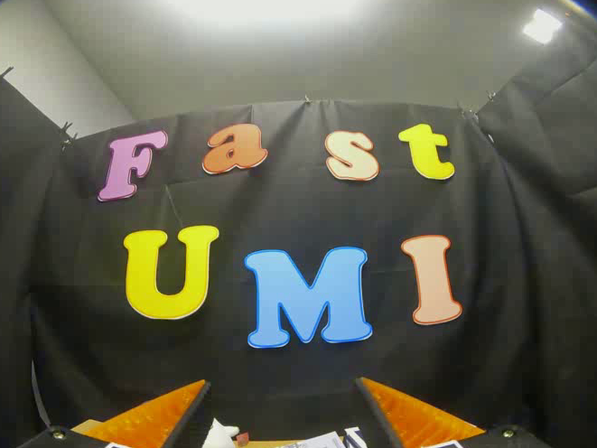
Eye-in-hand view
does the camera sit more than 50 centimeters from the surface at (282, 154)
yep
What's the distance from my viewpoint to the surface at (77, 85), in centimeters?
roughly 157.4 centimeters
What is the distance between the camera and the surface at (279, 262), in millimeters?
roughly 838 millimeters
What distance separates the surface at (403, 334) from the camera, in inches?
roughly 30.1 inches
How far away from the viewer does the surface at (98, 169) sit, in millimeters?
roughly 978 millimeters
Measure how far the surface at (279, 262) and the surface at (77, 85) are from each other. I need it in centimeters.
roughly 230.5 centimeters
